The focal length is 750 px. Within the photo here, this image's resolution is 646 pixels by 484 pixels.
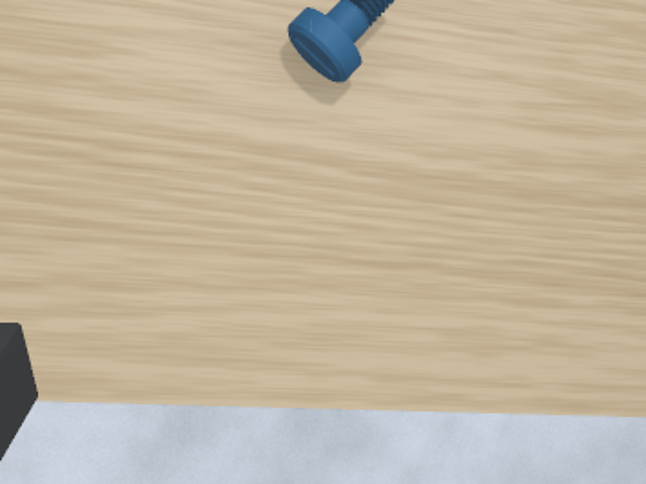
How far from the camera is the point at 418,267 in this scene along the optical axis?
30.7 centimetres

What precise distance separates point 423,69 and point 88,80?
0.134 meters

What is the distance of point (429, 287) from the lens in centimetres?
30.8

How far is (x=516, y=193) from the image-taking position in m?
0.314

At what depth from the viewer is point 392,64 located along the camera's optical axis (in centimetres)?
30.7

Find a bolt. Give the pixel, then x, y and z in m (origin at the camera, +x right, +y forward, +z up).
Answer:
(342, 28), at (0.007, 0.281, 0.081)

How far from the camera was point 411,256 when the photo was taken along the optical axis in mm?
307

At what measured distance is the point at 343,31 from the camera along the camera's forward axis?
0.274 m

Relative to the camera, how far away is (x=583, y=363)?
317 millimetres

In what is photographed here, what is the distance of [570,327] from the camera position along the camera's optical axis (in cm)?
31.6

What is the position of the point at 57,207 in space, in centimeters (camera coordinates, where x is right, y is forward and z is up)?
(-10.0, 28.8, 1.3)

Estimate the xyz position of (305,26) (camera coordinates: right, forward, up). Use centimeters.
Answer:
(-0.6, 27.4, 8.0)
